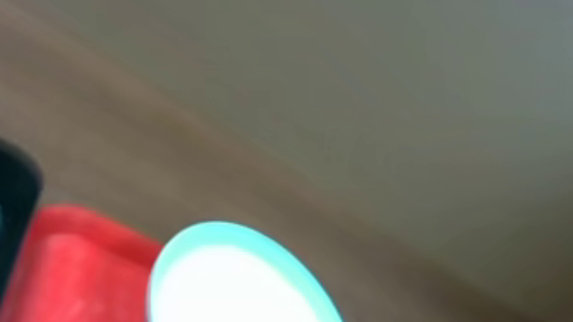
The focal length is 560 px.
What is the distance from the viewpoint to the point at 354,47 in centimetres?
64.0

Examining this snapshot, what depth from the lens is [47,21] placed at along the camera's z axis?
57.8 cm

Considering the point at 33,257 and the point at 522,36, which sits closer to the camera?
the point at 33,257

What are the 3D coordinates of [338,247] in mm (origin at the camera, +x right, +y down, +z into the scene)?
(64, 104, 662)

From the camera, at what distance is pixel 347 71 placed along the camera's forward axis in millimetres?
656

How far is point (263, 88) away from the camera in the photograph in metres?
0.654

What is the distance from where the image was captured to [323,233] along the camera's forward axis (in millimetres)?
657

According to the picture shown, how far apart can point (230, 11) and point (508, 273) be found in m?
0.637

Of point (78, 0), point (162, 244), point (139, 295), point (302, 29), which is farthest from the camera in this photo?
point (302, 29)

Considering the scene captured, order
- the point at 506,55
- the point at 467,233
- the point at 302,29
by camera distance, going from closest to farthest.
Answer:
1. the point at 302,29
2. the point at 506,55
3. the point at 467,233

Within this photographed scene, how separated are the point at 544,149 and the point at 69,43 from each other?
0.618 m

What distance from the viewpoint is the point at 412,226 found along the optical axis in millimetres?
814

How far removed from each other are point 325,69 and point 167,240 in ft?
0.978

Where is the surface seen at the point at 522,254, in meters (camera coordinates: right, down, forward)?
(0.390, 0.154, 0.889)

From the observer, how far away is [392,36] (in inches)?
25.09

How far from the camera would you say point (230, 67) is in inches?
24.98

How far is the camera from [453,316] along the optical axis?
0.744m

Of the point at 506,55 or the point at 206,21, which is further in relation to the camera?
the point at 506,55

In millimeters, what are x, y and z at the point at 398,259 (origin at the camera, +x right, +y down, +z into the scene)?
(157, 137, 761)

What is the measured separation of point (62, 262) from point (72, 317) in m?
0.041

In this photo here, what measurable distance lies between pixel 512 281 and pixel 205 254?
68.2 cm

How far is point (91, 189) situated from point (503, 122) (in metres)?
0.533

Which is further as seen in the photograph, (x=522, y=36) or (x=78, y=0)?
(x=522, y=36)
